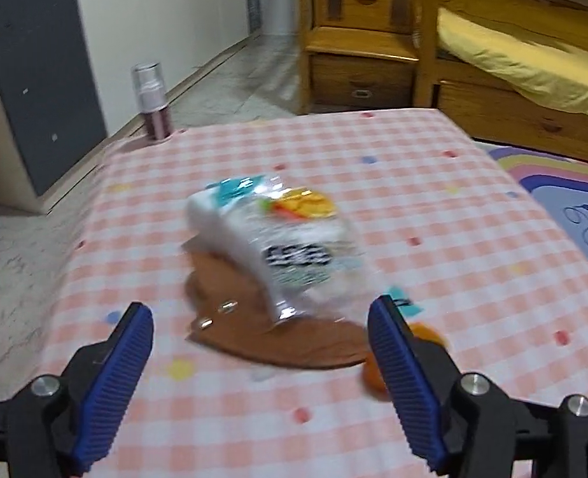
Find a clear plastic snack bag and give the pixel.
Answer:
(292, 243)

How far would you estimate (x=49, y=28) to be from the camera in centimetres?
83.6

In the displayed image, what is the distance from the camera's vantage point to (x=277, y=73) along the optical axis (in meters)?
1.891

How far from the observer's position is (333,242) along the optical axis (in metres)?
0.253

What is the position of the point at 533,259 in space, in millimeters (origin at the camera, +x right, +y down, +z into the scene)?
(200, 20, 283)

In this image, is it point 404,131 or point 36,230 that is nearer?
point 404,131

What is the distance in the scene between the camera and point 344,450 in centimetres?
18.2

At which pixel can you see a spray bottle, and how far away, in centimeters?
(152,100), 40.7 centimeters

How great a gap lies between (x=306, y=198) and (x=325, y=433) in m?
0.168

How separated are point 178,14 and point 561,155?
5.647 feet

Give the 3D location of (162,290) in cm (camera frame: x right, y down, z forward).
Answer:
(-9.2, 3.7, 26.6)

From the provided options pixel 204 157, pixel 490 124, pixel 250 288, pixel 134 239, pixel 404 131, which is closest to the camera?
pixel 250 288

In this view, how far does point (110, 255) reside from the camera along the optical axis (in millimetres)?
294

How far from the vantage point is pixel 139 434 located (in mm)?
185

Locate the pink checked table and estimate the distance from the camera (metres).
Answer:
[483,240], 0.302 metres

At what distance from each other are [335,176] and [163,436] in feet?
0.902

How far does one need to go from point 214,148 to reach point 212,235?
0.594 feet

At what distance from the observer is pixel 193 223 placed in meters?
0.283

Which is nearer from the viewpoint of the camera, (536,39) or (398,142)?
(398,142)

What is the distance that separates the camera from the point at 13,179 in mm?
937
